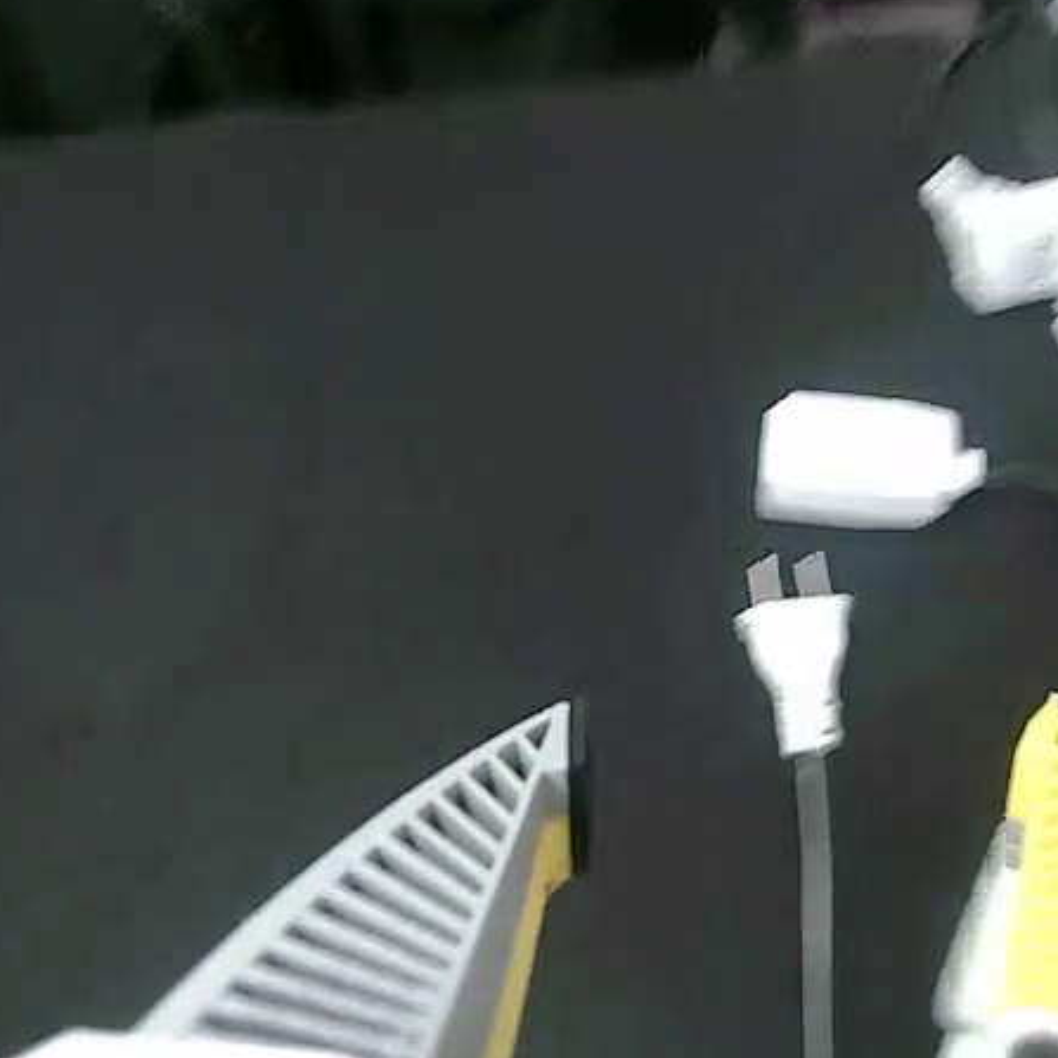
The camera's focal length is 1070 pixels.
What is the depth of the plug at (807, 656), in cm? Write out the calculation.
Actual size ≈ 2.3 cm
Endpoints: (749, 656), (843, 656)
Apparent size = 843 − 749 = 94 px
Distance = focal length × actual size / apparent size = 1070 × 2.3 / 94 = 26.2 cm
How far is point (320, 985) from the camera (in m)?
0.083
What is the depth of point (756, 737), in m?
0.256
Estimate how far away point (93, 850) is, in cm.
25.2
